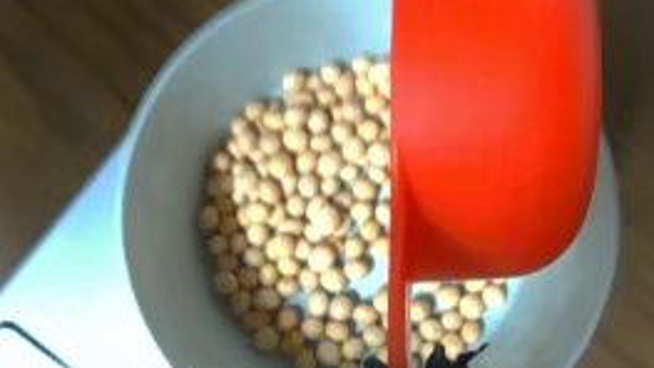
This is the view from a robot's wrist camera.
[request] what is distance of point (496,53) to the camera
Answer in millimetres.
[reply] 95
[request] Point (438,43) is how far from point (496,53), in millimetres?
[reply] 7
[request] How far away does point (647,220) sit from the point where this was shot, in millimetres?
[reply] 275
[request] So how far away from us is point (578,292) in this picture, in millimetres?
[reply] 199
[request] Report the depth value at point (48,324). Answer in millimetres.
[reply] 252
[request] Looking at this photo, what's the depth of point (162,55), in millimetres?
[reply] 287
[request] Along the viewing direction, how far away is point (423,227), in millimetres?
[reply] 100
